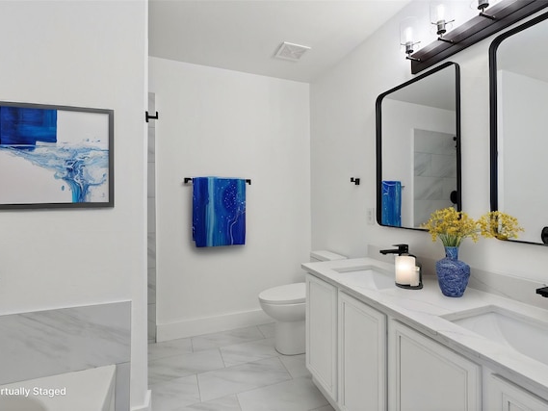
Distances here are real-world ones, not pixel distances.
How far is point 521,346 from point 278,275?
7.08 ft

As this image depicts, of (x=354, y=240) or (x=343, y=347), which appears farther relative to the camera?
(x=354, y=240)

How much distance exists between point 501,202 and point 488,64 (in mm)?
654

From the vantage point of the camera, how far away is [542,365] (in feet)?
2.38

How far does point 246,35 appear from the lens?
2193mm

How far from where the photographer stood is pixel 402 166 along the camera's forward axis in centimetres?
187

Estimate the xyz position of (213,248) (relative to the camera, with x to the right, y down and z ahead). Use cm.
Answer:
(-57, 41, 277)

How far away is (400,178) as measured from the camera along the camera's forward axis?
6.20 feet

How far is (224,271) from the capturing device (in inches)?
111

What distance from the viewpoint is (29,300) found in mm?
1329

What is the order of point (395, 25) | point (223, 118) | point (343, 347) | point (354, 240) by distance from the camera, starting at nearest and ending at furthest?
1. point (343, 347)
2. point (395, 25)
3. point (354, 240)
4. point (223, 118)

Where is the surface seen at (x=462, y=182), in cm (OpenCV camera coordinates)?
(99, -12, 147)

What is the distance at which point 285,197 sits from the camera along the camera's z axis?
9.92ft

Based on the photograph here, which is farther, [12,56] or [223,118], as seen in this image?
[223,118]

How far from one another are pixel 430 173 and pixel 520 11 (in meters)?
0.82

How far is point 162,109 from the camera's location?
102 inches

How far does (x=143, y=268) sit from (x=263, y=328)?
1.67 meters

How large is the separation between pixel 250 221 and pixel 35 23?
2.02 m

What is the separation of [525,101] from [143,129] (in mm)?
1779

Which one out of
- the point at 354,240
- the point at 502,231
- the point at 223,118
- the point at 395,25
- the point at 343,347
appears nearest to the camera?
the point at 502,231

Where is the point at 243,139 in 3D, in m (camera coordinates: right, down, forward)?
(-0.30, -0.65, 2.85)

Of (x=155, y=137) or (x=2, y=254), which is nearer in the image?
(x=2, y=254)

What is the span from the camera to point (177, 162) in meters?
2.64
